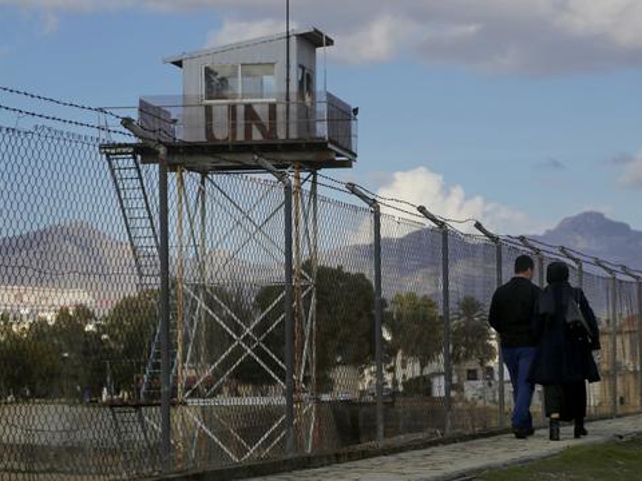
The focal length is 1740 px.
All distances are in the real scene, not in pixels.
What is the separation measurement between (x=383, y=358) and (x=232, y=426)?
3024 mm

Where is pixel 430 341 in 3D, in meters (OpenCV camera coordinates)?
(1.10, 1.02, 17.55)

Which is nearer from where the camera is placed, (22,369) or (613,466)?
(22,369)

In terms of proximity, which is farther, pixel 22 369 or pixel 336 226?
pixel 336 226

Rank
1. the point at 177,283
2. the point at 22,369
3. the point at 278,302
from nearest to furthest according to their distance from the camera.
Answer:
the point at 22,369 → the point at 177,283 → the point at 278,302

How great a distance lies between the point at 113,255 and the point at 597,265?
13427mm

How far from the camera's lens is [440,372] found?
58.2 feet

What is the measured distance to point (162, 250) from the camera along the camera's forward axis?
1157cm

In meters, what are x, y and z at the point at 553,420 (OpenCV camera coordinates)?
(2.27, 1.76, 17.04)

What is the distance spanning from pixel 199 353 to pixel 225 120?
78.0ft

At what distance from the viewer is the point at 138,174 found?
40.9 feet

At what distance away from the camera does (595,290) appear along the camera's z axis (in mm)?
24700

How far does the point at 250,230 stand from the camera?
554 inches

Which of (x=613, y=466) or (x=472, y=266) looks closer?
(x=613, y=466)

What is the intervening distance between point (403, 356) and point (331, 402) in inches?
81.4

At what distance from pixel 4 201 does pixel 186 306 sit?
3286 mm

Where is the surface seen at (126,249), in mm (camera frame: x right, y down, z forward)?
(-1253, 56, 11215)

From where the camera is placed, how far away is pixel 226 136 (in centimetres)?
3615

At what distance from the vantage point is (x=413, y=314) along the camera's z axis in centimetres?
1713

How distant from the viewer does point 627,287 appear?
86.7 feet

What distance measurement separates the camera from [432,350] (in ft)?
58.0

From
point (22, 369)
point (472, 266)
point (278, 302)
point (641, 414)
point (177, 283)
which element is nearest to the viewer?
point (22, 369)

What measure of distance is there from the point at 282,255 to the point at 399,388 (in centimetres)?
248
